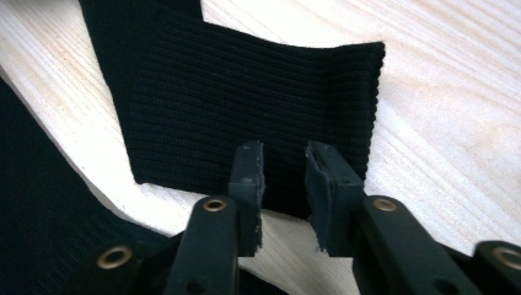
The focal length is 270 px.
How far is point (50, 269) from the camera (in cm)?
10.6
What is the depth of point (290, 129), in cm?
9.9
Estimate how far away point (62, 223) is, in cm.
11.2
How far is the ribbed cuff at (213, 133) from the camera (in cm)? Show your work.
True span ≈ 6.6 cm
Opposite edges: (202, 192), (234, 31)
Span in pixels = √((234 - 202)² + (192 - 31)²) = 164 px
Distance from the camera = focal length × true span / span in pixels = 270 × 6.6 / 164 = 10.9 cm
